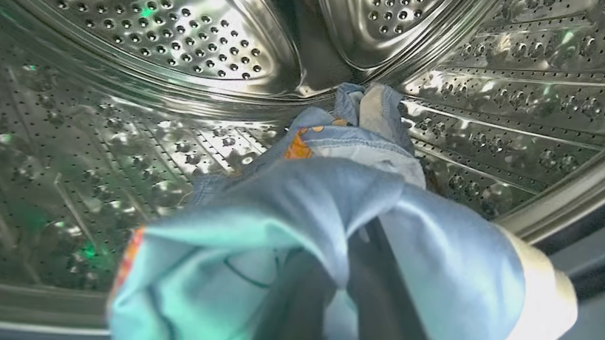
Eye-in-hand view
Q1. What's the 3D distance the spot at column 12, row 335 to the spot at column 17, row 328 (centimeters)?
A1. About 0.3 cm

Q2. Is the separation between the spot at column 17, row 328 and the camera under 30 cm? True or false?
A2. True

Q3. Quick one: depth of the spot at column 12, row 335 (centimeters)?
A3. About 19.2 cm

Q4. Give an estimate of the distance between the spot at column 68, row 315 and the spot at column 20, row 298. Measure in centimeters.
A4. About 2.5 cm

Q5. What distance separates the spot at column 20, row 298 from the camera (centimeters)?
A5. About 20.5 cm

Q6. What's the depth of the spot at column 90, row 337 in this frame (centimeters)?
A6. About 20.8 cm

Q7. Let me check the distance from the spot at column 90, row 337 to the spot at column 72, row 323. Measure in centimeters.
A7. About 1.2 cm

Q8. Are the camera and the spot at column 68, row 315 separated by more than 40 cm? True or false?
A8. False

